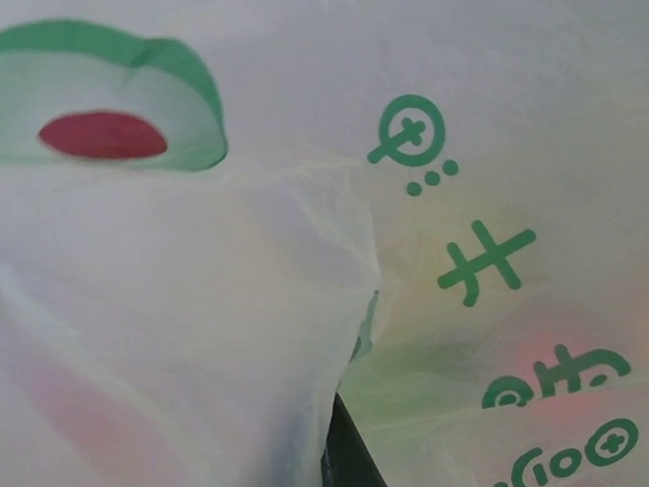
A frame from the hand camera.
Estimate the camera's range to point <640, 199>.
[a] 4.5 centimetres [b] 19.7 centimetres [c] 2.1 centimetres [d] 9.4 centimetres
b
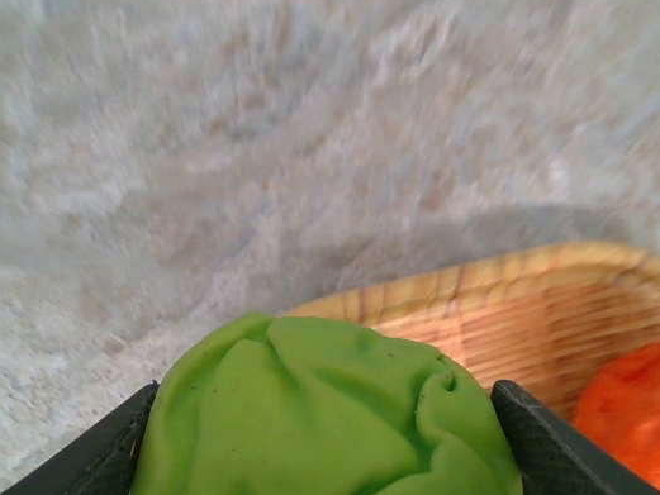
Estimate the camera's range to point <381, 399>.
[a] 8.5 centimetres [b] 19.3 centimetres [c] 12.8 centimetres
a
